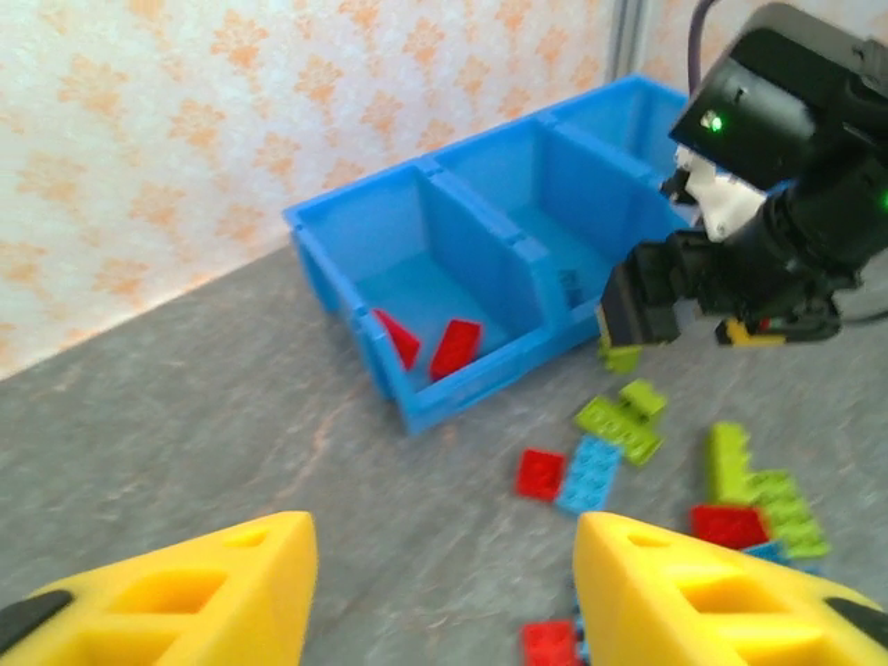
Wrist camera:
Operator: To push the red lego at column 541, row 468 toward the green brick at column 781, row 502, should I put my hand on the right or left side of the red lego at column 541, row 468, as seen from the camera?
Robot: Left
Operator: Counting the red lego at column 541, row 468 and the green brick at column 781, row 502, how many lie further left in the image than the green brick at column 781, row 502: one or none?
Robot: One
